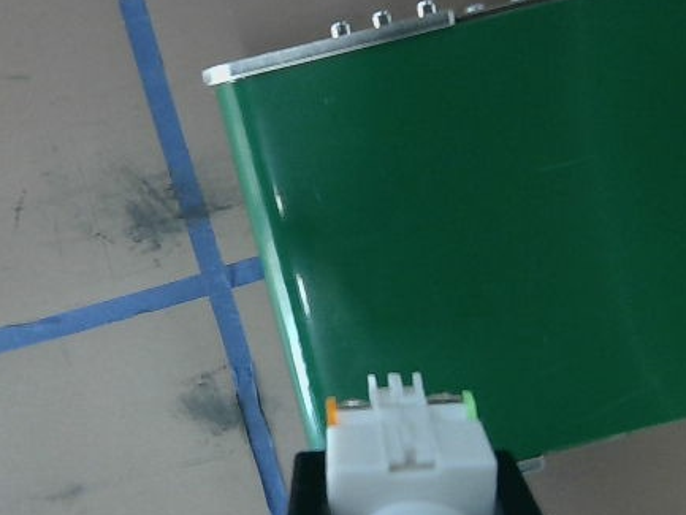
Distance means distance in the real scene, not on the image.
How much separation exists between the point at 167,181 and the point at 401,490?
0.686 feet

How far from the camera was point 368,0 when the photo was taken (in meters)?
0.295

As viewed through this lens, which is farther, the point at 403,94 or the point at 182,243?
the point at 182,243

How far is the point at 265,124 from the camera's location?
9.28 inches

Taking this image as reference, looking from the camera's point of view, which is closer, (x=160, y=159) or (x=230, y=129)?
(x=230, y=129)

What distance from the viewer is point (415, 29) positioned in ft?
0.756

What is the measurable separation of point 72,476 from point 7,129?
15.5 cm

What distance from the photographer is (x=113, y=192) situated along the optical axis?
0.308 metres

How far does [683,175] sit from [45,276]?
0.254 metres

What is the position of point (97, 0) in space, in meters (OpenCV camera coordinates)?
(-0.099, -0.103, 0.292)

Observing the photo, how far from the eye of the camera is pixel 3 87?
0.298 m

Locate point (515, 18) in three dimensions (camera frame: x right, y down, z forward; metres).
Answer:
(0.056, -0.077, 0.233)

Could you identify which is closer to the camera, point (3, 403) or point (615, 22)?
point (615, 22)

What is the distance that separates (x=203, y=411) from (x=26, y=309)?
0.288 feet

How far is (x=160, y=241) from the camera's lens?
313 millimetres

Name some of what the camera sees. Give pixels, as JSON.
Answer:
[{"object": "button", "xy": [426, 10]}]

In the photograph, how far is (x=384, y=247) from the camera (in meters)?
0.247

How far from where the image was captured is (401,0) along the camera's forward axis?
0.296 meters
